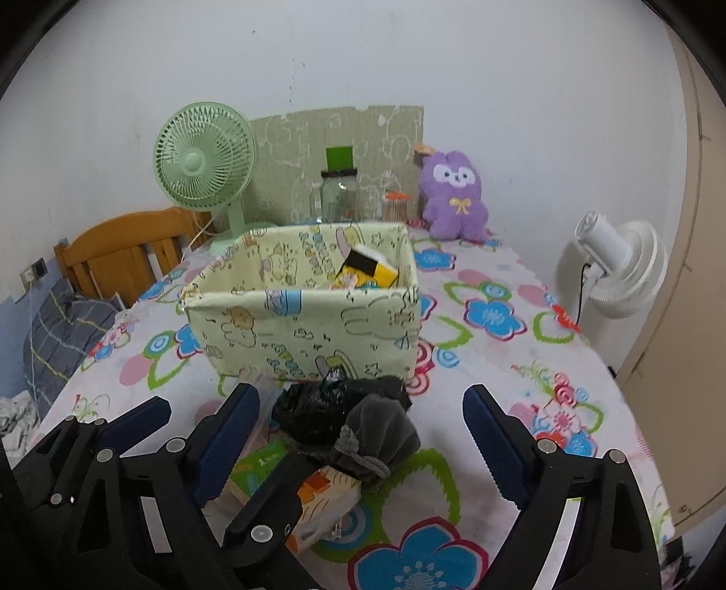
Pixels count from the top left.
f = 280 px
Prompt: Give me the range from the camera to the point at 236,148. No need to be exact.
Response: 15 inches

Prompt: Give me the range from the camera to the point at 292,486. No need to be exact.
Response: 3 inches

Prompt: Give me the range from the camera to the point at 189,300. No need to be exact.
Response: 8 inches

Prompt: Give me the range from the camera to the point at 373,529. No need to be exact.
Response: 5 inches

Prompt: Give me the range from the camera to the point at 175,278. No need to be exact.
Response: 18 inches

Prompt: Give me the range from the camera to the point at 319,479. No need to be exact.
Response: 5 inches

